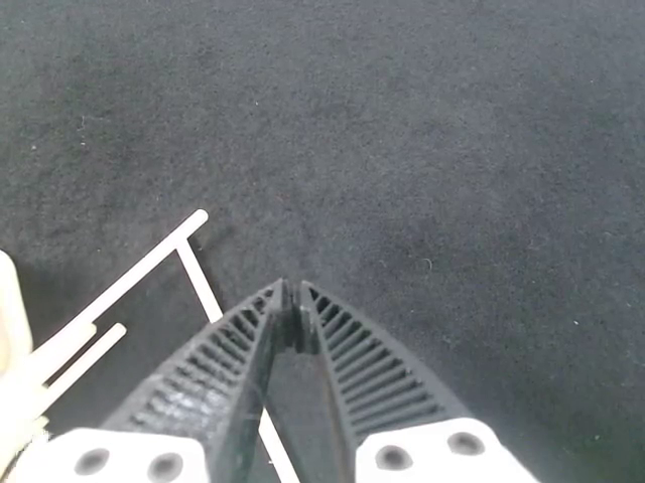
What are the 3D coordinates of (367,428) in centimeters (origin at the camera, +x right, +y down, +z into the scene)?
(0.9, 3.5, 8.4)

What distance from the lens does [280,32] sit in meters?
0.235

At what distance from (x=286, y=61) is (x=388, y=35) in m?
0.051

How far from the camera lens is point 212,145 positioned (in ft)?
0.724

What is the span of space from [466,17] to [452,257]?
0.119 m

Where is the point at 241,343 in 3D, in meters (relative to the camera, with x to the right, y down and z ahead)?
(-0.018, 0.026, 0.108)

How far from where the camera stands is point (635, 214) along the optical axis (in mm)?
180

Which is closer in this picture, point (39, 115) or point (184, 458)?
point (184, 458)

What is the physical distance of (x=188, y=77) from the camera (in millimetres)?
235

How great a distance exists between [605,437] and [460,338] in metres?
0.057

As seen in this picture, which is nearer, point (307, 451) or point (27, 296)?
point (307, 451)

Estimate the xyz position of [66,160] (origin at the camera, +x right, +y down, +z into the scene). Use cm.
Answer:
(-12.6, -3.7, 23.1)

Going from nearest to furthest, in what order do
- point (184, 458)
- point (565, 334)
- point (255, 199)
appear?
point (184, 458)
point (565, 334)
point (255, 199)

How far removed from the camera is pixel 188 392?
90 mm

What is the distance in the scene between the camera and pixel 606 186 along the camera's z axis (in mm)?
185

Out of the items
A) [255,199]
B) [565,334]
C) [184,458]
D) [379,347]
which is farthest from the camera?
[255,199]

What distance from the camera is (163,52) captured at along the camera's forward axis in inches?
9.57

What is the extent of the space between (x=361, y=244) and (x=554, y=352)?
0.083 meters

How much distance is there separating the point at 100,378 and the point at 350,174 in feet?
0.451

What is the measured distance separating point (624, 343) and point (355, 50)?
0.558 feet

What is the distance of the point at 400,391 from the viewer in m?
0.091

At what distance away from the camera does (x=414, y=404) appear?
0.287ft
